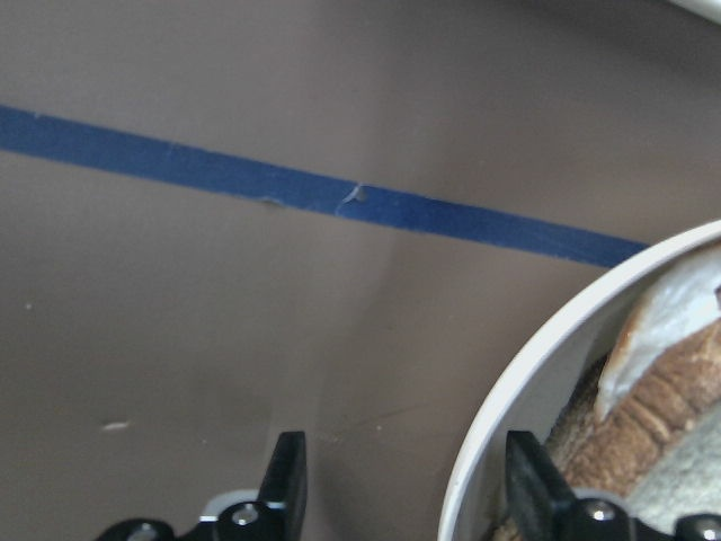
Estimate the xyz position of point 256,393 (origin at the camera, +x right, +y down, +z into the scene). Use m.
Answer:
(-0.031, 0.035, 0.150)

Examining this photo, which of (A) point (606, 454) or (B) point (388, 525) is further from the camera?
(B) point (388, 525)

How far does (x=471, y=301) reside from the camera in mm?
156

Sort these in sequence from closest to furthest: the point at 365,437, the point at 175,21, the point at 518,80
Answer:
1. the point at 175,21
2. the point at 518,80
3. the point at 365,437

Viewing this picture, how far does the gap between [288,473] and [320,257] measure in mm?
56

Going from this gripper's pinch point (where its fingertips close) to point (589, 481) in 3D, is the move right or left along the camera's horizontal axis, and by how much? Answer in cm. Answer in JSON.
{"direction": "right", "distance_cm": 4.5}

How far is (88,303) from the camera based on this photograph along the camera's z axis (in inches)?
5.22

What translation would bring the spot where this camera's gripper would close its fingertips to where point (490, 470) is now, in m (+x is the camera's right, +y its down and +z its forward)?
(0.029, 0.007, 0.009)

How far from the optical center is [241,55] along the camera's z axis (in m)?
0.123

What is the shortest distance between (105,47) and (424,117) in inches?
3.04

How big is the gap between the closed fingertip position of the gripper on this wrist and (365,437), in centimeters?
1.3

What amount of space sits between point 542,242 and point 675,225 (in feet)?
0.150

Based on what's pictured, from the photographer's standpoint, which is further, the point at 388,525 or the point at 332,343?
the point at 388,525

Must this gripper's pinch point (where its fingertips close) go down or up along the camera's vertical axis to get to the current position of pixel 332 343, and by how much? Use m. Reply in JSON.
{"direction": "up", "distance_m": 0.037}

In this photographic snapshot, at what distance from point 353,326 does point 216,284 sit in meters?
0.040

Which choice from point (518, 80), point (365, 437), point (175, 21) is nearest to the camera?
point (175, 21)

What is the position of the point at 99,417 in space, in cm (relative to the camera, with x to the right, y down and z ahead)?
(-7.2, 3.9, 14.2)

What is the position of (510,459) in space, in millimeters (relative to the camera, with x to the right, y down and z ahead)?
(41, 53, 147)

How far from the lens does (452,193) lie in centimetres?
14.5

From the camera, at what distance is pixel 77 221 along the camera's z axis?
126 mm

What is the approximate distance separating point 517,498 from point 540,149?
0.317 ft

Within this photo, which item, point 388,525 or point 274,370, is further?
point 388,525

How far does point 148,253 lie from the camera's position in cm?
13.2

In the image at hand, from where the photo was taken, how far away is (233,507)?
0.110m

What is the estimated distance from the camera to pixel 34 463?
14.2 centimetres

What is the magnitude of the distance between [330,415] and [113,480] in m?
0.064

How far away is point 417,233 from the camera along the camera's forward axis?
14.6 centimetres
